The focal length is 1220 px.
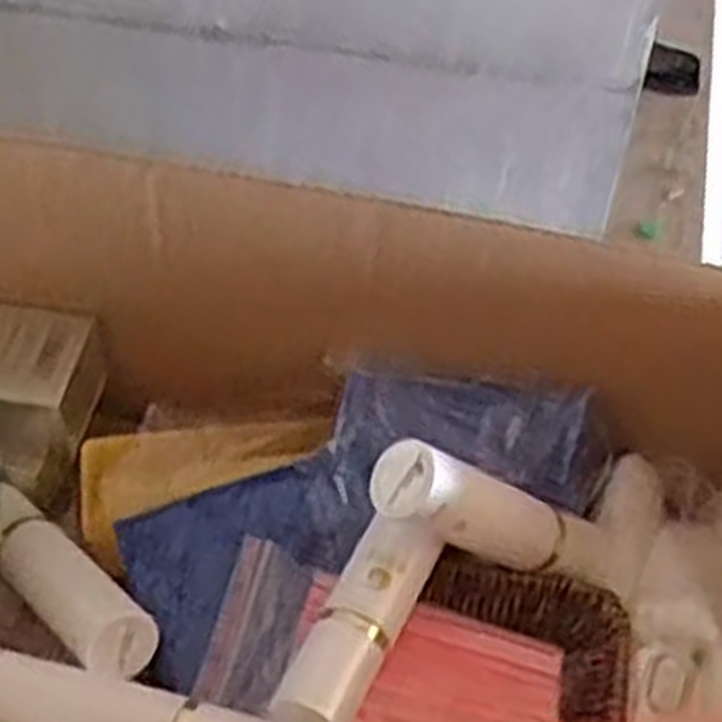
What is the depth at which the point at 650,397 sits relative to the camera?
0.711 metres

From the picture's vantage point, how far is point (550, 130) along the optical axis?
845 millimetres

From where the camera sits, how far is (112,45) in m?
0.860

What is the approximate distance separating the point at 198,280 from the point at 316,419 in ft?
0.369

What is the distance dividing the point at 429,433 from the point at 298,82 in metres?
0.283

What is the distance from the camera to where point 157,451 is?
731 millimetres

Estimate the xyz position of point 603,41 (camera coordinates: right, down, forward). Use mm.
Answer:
(152, -200, 784)

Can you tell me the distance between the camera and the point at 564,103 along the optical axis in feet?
2.714

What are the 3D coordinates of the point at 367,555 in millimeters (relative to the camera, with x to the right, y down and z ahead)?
(3, 102, 632)

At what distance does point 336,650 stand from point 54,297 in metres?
0.304

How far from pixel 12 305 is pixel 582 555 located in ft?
1.234

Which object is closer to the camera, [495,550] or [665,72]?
[495,550]

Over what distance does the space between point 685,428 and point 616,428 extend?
0.132ft

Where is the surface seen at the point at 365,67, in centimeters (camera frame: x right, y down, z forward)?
(0.3, -19.4, 82.8)

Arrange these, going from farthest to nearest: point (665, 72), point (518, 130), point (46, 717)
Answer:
1. point (665, 72)
2. point (518, 130)
3. point (46, 717)

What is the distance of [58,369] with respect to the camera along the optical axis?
0.729m

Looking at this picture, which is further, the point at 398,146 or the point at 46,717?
the point at 398,146

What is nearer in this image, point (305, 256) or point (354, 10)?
point (305, 256)

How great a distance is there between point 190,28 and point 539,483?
387mm

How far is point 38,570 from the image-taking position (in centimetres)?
67.6

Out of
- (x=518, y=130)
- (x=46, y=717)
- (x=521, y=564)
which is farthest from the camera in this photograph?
(x=518, y=130)

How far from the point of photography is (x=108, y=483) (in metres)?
0.724

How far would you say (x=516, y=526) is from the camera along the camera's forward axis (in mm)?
650
